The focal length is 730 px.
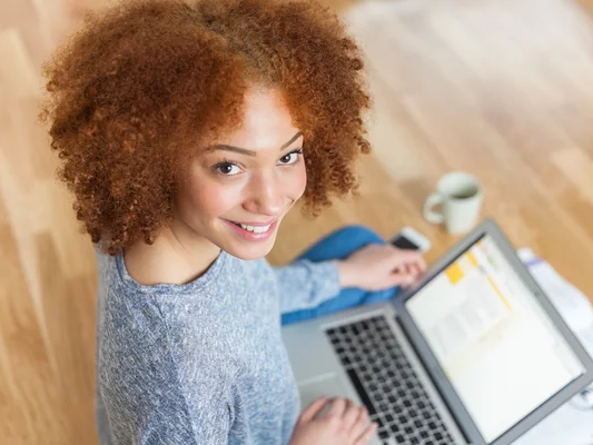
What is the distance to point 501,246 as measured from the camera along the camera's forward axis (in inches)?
42.2

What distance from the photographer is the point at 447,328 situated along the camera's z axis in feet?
3.74

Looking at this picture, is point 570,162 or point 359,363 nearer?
point 359,363

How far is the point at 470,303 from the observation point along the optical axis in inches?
44.0

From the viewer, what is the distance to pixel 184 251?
82cm

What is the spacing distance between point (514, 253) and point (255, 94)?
53 centimetres

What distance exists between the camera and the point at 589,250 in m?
1.46

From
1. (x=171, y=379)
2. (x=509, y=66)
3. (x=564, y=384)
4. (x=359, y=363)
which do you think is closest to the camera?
(x=171, y=379)

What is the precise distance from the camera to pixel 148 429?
764 mm

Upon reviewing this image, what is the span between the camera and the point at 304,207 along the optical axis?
3.41 ft

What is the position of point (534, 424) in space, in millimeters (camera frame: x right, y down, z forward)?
(328, 279, 1008)

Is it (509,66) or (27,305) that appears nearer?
(27,305)

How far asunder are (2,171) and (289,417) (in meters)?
1.09

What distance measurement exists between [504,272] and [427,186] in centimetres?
58

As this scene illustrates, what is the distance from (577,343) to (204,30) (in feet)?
2.06

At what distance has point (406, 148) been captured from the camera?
1.73 meters

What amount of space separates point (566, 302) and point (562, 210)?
348mm

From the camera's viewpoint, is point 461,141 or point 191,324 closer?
point 191,324

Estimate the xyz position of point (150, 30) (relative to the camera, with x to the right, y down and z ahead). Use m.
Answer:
(-0.14, -0.18, 0.69)

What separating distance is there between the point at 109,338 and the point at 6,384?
73 centimetres

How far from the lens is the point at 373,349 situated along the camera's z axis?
1.19 meters

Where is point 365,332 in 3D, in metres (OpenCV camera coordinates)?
(0.11, 0.18, 1.22)

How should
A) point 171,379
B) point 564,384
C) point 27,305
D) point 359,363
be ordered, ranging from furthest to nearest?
point 27,305
point 359,363
point 564,384
point 171,379
